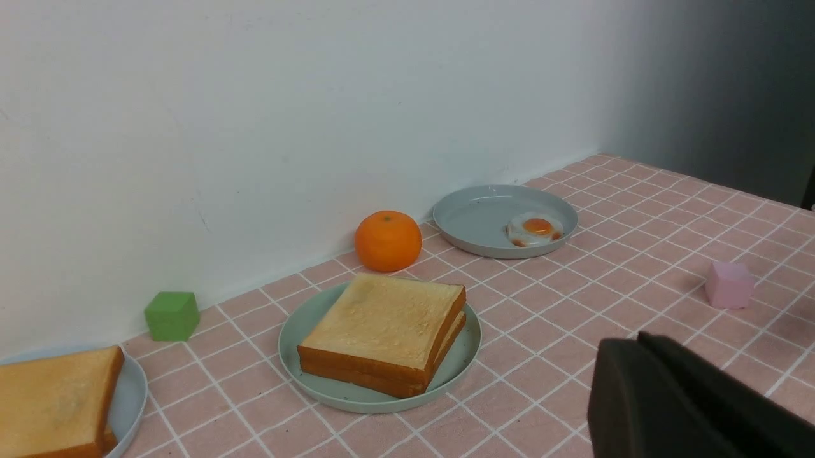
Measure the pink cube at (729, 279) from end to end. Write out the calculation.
Physical span ≈ 4.5 cm
Opposite edges: (728, 308), (731, 263)
Span in pixels = √((731 - 728)² + (308 - 263)²) = 45 px
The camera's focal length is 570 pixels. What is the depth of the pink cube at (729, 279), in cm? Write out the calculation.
Distance from the camera = focal length × physical span / span in pixels = 570 × 4.5 / 45 = 57.0 cm
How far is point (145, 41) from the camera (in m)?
0.491
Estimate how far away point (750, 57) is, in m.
1.245
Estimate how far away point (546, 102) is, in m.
0.861
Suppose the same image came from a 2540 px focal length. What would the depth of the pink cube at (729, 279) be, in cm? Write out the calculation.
Distance from the camera = focal length × physical span / span in pixels = 2540 × 4.5 / 45 = 254.0 cm
